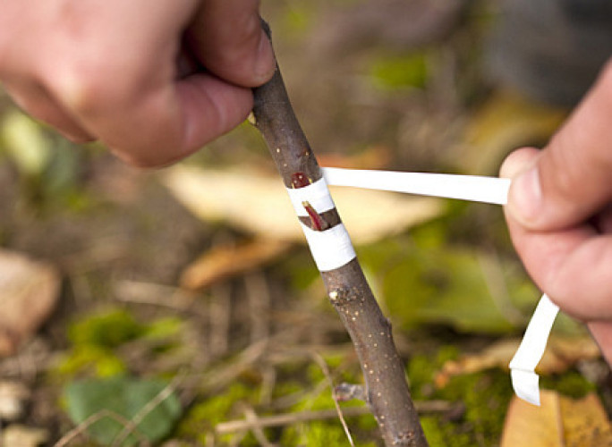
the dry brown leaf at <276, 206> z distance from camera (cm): 30.7
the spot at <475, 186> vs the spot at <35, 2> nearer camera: spot at <35, 2>
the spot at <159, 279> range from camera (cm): 30.0
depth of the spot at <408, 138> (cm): 38.2
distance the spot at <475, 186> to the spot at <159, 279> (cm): 15.2
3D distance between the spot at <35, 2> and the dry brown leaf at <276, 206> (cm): 16.9
